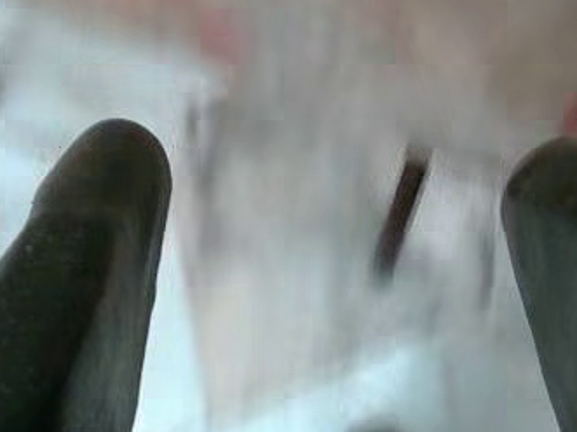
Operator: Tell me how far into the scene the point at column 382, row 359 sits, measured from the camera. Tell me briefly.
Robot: Looks like 0.689 metres.
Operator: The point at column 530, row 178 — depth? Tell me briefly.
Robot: I'd estimate 0.098 metres.
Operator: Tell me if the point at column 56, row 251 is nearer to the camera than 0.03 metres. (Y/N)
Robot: N
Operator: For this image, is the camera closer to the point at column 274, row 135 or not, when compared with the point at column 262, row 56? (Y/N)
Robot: N
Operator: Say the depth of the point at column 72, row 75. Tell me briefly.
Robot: 0.779 metres.
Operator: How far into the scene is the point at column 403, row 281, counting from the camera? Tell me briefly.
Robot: Depth: 0.701 metres.
